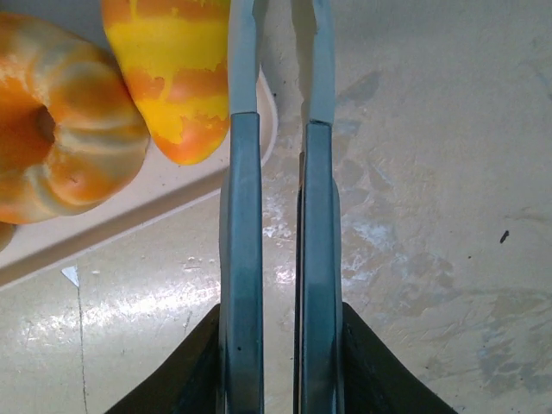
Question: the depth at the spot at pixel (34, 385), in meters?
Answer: 0.217 meters.

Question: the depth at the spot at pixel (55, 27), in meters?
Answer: 0.137 meters.

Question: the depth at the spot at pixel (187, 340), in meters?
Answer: 0.071 meters.

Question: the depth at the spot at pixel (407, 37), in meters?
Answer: 0.187 meters.

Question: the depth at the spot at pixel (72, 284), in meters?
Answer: 0.201 meters.

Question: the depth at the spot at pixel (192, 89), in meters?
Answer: 0.141 meters.

